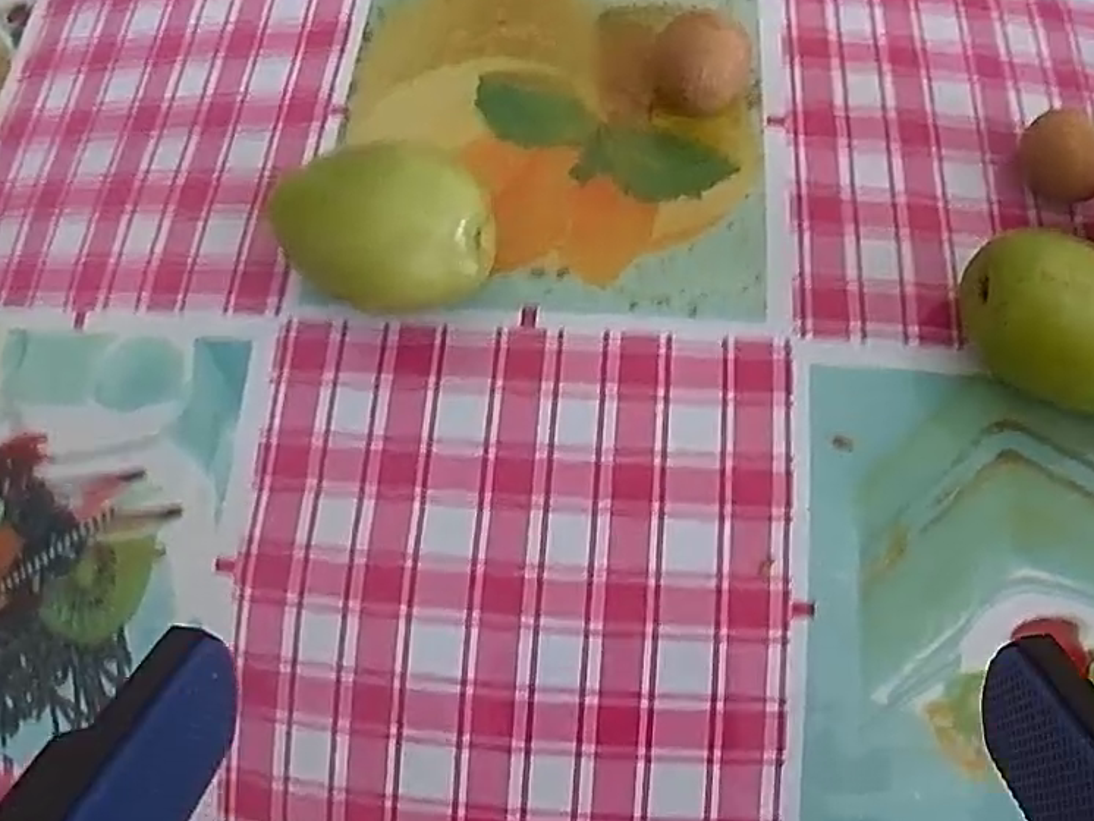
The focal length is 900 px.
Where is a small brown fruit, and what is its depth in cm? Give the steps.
Location: (704, 56)
Edges: (651, 63), (753, 63)
Apparent span = 753 - 651 = 102 px
Real span ≈ 2.6 cm
Distance from the camera = focal length × real span / apparent span = 900 × 2.6 / 102 = 22.9 cm
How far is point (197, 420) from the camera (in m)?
0.205
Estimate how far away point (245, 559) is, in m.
0.192
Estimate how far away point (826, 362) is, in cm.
20.6
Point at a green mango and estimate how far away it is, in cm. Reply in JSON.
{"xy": [1063, 321], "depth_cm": 17.7}
